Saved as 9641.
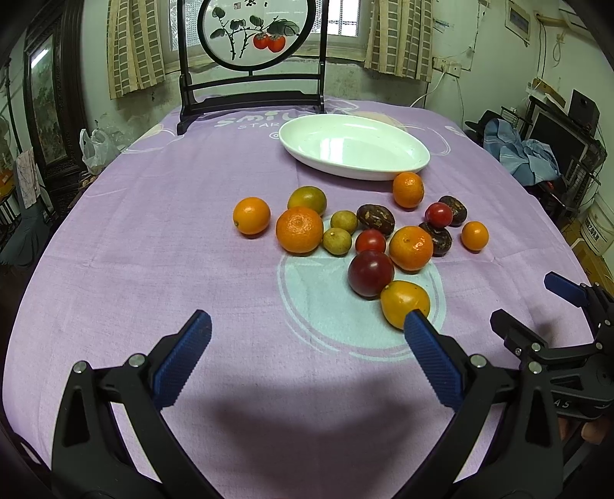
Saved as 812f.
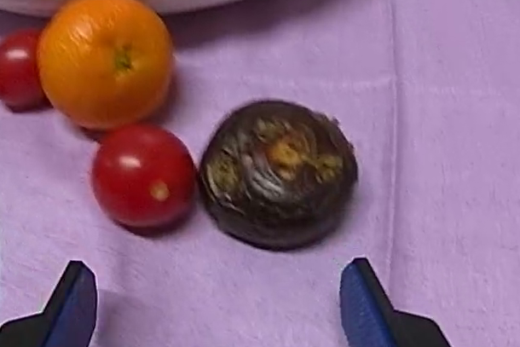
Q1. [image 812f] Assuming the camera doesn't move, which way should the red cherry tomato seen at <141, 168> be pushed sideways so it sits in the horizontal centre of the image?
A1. Right

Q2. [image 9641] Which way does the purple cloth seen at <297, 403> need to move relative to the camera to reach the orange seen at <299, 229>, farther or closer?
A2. Farther

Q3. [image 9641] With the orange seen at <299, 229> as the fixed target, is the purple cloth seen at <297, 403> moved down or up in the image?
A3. Up

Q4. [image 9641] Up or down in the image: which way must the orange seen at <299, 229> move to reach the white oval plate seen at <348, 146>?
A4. Up

